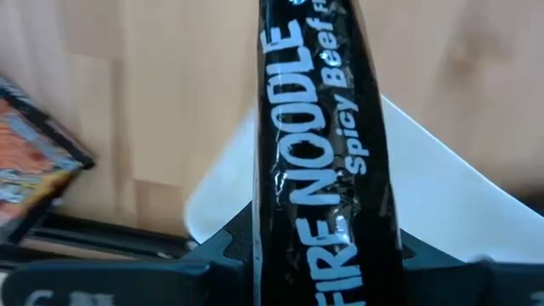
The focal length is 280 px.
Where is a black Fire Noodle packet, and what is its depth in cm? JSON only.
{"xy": [327, 256], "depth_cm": 5.3}
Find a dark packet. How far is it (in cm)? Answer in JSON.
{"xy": [44, 160], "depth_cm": 22.9}
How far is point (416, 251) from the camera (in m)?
0.062
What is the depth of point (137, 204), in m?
0.268
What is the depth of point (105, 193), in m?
0.266
